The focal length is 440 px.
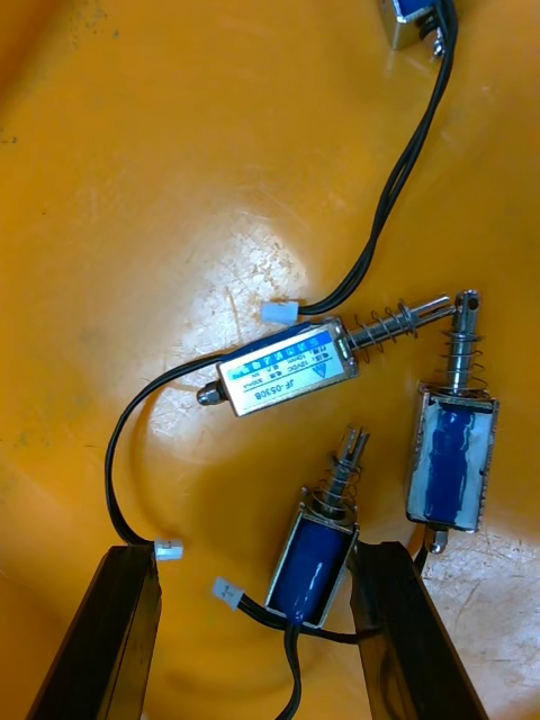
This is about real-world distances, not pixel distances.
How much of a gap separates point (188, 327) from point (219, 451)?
0.114ft

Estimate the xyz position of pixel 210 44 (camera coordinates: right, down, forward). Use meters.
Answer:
(-0.011, -0.071, 0.102)

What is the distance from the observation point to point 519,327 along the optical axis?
3.99 inches

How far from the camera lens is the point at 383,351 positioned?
105mm

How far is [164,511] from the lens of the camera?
0.13m

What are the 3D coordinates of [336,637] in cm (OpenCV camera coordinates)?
(1.9, 7.2, 11.0)

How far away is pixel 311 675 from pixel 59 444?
0.331ft

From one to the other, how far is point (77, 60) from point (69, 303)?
6.1cm

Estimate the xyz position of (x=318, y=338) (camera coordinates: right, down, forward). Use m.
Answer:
(0.013, -0.002, 0.095)

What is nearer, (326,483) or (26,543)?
(326,483)

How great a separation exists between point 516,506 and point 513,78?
99 millimetres

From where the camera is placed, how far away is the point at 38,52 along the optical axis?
10.8 centimetres

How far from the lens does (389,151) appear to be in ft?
0.33

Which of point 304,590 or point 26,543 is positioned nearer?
point 304,590

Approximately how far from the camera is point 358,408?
11.1cm

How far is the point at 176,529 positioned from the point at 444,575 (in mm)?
75

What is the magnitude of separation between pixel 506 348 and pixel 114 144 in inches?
4.25

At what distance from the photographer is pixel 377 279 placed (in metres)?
0.10

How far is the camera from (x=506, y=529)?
0.11 metres

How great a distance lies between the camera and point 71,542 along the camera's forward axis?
0.14 m

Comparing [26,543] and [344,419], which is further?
[26,543]
